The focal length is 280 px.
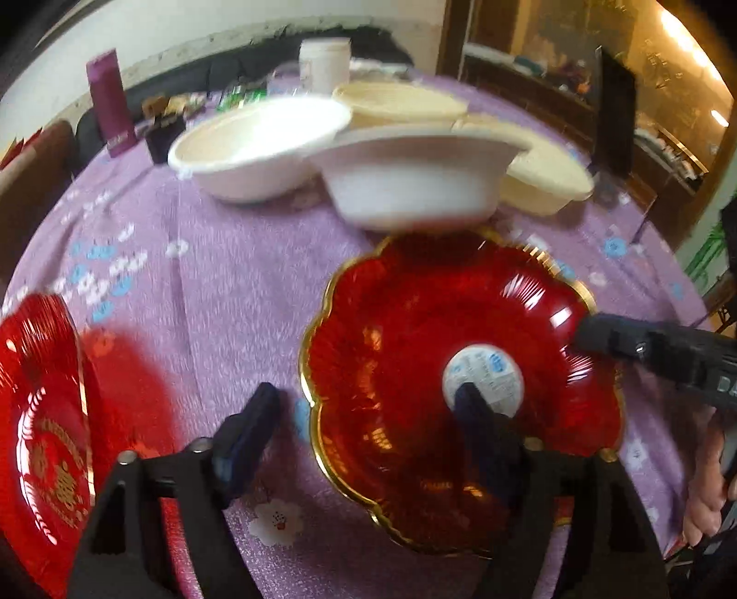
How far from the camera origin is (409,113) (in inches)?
8.14

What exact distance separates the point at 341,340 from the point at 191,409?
8.5 cm

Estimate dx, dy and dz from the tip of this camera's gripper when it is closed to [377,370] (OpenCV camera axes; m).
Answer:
(0.005, -0.006, 0.002)

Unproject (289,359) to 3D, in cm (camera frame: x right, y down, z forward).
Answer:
(-3.8, 2.4, 13.5)

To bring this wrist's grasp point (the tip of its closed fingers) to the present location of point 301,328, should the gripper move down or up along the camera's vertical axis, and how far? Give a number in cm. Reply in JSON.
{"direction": "up", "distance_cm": 2.5}

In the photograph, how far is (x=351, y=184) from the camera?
0.418 ft

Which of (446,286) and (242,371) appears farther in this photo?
(446,286)

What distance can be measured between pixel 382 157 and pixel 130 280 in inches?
7.62

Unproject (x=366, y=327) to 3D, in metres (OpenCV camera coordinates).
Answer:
(0.000, 0.008, 0.137)

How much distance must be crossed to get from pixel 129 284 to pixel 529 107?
1278mm

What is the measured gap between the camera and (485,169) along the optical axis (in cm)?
10.8

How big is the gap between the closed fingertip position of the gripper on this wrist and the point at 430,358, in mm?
34

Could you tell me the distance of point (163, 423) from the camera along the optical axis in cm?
10.8

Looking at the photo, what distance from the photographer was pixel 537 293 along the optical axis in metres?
0.146

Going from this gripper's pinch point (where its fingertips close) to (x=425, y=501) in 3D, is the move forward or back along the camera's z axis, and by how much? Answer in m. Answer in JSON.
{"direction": "back", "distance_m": 0.035}

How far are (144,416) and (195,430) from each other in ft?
0.115

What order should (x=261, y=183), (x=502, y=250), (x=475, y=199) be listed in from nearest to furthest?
(x=475, y=199)
(x=502, y=250)
(x=261, y=183)

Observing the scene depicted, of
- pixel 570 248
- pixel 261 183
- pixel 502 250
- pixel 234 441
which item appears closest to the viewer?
pixel 234 441

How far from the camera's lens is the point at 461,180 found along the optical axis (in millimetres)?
111

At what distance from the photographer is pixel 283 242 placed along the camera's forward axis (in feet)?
0.588

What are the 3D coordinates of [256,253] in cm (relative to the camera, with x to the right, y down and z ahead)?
(-7.3, -3.7, 17.3)

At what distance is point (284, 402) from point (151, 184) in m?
0.294

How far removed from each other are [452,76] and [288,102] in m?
1.544

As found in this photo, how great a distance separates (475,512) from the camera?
91 mm

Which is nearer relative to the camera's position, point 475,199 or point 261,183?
point 475,199

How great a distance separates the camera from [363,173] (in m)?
0.118

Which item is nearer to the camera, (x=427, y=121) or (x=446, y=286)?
(x=446, y=286)
